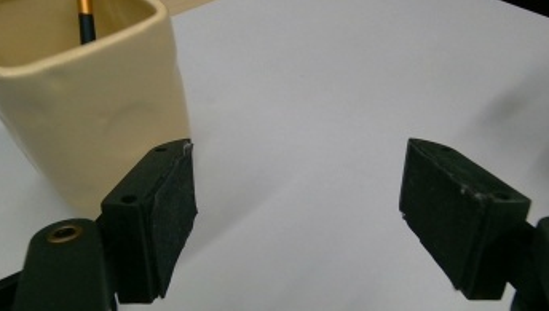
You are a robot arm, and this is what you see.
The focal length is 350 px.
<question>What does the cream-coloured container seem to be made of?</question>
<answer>It seems to be made of glazed ceramic.</answer>
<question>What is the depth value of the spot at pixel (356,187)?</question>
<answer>24.1 centimeters, roughly.</answer>
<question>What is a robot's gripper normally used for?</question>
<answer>It is normally used for grasping and moving objects.</answer>
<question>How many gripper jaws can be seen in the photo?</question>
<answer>Two gripper jaws can be seen.</answer>
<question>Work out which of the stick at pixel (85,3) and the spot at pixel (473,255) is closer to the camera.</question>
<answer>That would be the spot at pixel (473,255).</answer>
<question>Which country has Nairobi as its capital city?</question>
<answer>Kenya has Nairobi as its capital city.</answer>
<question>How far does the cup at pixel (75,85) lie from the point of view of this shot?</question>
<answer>Depth: 14.1 centimeters.</answer>
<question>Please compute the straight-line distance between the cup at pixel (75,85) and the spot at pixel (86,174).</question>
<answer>Around 5.1 centimeters, point to point.</answer>
